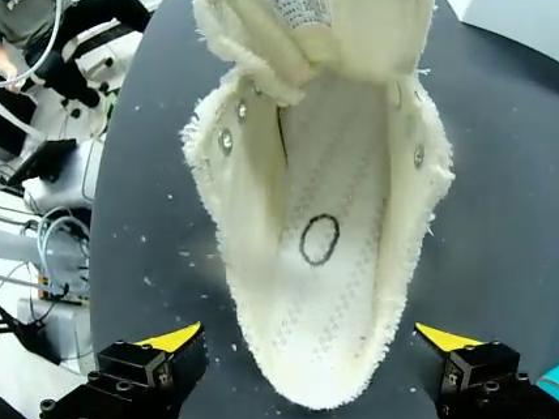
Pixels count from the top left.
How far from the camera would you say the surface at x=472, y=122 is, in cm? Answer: Approx. 18.5 centimetres
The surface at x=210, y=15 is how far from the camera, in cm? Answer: Approx. 7.8 centimetres
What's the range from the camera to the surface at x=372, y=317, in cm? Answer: Approx. 15.0 centimetres
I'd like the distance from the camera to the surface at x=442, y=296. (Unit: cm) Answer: Approx. 15.7 centimetres
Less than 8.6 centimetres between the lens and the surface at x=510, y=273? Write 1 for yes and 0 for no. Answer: 0
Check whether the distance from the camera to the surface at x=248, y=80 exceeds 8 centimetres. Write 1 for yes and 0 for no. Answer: 1
